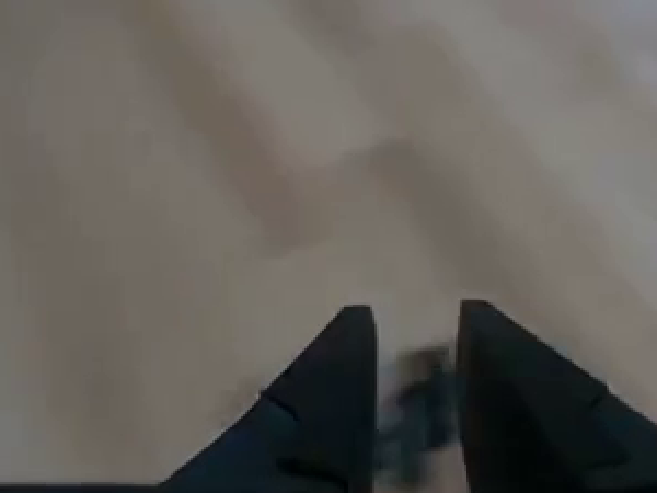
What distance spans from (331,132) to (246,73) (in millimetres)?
51

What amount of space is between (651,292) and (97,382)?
193 mm

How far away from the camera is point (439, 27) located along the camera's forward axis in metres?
0.318

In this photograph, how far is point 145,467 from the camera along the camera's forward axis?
0.755ft

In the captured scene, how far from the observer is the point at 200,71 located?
1.030ft

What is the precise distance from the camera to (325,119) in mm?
296

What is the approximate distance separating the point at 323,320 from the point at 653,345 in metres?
0.111

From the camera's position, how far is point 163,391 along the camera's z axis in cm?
24.2

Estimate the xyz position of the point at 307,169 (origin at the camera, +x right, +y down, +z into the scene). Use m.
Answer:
(-0.008, -0.031, 0.283)

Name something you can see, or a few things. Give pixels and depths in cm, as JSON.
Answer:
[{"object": "blurred batteries", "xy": [408, 430], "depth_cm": 22.8}]

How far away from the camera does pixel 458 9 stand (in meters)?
0.322

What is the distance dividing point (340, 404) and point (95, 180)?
0.239 metres

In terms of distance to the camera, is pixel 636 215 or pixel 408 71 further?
pixel 408 71

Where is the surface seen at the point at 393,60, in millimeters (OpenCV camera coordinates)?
(28, -81, 309)

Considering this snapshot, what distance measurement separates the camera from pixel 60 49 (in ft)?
1.072

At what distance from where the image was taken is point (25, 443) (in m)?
0.237

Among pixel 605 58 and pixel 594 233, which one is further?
pixel 605 58
